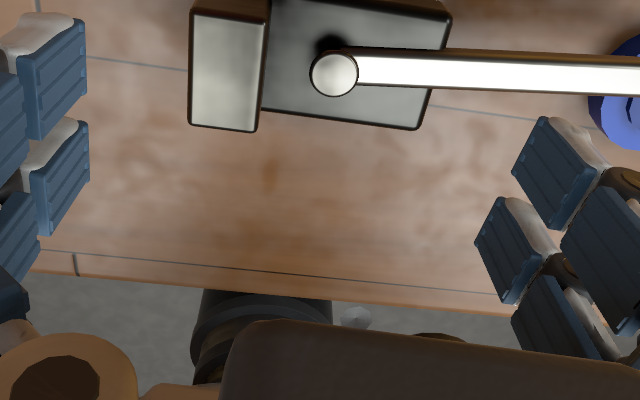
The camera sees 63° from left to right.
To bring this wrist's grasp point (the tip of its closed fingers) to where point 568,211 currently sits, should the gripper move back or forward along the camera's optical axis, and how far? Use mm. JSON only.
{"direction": "back", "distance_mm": 19}

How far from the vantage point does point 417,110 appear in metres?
0.252

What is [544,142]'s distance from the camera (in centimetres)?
13.9

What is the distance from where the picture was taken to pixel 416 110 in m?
0.252

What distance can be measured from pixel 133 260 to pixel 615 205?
0.312 metres

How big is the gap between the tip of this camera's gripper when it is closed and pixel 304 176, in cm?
17.0

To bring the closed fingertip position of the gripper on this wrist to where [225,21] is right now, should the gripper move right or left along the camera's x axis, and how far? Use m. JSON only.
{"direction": "left", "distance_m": 0.032}

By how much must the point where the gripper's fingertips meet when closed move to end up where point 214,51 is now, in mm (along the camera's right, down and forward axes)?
(-37, -42, 51)

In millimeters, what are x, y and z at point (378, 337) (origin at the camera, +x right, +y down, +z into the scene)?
(4, 9, 35)

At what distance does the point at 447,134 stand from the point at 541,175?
0.170m

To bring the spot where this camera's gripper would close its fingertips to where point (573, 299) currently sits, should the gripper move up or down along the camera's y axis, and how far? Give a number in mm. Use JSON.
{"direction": "down", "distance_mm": 39}

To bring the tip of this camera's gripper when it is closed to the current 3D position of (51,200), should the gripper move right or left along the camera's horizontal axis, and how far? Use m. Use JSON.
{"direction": "left", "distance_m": 0.061}

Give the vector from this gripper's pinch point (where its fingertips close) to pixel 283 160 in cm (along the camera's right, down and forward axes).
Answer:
(-1.9, -0.8, 16.3)

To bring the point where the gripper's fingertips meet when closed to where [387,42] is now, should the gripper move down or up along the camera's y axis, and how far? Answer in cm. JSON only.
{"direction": "up", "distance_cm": 5.5}

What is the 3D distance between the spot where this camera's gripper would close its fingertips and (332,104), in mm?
105

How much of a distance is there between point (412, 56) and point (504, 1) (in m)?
0.069

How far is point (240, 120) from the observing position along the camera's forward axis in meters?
0.218

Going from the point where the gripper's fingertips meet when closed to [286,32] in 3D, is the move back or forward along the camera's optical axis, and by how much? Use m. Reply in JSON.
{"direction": "forward", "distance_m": 0.079}

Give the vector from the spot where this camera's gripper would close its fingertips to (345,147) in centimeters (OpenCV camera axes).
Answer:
(1.8, -1.6, 15.9)

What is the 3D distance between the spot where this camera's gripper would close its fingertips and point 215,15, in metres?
0.077
